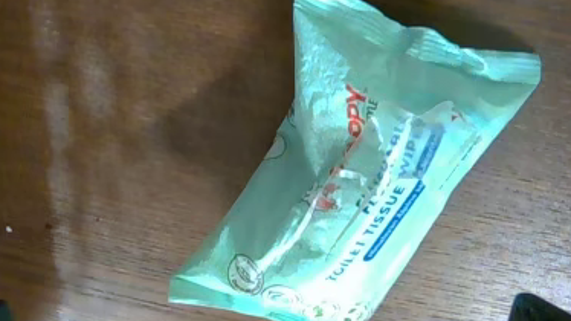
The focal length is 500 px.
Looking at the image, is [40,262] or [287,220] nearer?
[287,220]

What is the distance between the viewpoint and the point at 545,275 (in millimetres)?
205

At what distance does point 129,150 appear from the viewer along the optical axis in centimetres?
20.4

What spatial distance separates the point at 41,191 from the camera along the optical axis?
0.722ft

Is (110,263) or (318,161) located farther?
(110,263)

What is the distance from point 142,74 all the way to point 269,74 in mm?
49

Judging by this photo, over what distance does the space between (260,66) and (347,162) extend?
0.055 meters

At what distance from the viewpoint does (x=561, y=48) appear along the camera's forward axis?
0.165m

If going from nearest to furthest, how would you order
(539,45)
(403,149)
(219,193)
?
(403,149) < (539,45) < (219,193)

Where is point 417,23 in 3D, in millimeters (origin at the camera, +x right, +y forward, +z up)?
(44, 167, 46)

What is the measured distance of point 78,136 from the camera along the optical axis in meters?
0.204

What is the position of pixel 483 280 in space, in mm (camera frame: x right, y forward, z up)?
(82, 209, -50)

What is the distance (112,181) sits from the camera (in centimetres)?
21.2

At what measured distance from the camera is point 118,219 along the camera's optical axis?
0.221 m

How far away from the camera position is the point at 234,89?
0.611 ft

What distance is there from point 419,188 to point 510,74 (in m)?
0.050

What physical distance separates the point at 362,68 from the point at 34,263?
0.628ft

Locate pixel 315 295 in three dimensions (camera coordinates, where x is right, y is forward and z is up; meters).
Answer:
(0.010, 0.167, -0.045)

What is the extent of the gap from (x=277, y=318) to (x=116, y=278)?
3.76 inches

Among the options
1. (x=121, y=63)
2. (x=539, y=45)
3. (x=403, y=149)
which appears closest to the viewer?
(x=403, y=149)

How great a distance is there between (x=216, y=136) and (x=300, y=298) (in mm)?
70

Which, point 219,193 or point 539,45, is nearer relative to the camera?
point 539,45

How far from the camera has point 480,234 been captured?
0.200 metres
